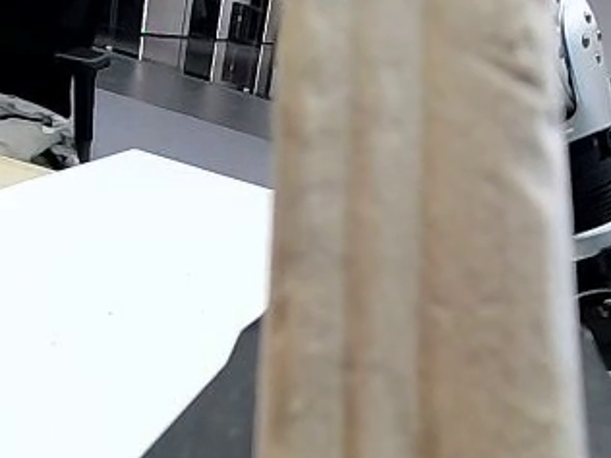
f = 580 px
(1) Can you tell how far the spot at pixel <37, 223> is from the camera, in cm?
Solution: 72
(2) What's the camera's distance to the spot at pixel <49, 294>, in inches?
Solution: 23
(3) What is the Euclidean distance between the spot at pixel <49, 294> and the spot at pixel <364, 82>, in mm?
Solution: 577
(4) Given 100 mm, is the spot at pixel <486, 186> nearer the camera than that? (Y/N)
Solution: Y
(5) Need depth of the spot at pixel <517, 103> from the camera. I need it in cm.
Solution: 6
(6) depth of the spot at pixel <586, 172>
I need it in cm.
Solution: 25
